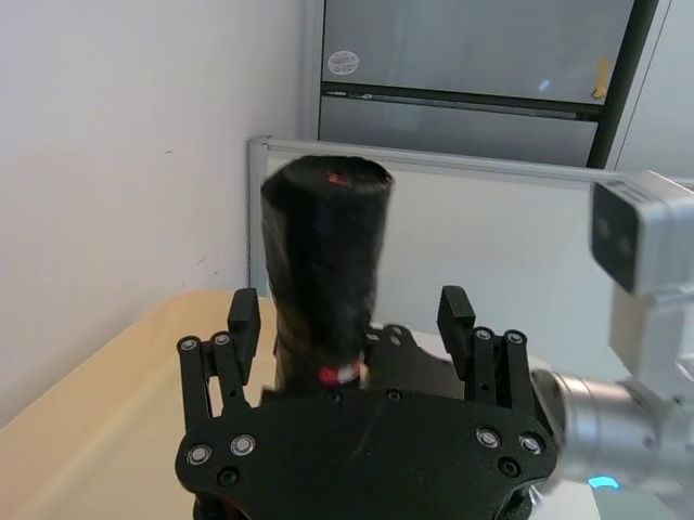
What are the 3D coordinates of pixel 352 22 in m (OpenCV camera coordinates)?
(0.010, -0.455, 0.795)

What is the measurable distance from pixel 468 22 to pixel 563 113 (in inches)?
9.46

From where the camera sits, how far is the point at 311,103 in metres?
0.858

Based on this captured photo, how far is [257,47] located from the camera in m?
0.652

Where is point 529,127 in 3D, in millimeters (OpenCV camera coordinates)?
(346, -262, 809)

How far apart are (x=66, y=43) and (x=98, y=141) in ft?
0.272

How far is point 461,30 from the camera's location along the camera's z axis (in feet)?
2.520

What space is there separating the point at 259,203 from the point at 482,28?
505 millimetres

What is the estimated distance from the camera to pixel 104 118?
0.399 metres

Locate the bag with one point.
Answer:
[324,248]

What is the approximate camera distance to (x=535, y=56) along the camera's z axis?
762mm

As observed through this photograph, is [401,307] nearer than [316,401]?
No

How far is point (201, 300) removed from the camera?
51.6 centimetres

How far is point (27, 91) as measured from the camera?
0.323 meters

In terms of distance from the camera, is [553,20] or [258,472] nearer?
[258,472]

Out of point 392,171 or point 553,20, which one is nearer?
point 392,171

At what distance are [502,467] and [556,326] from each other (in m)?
0.700

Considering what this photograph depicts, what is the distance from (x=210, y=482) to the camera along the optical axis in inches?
3.63
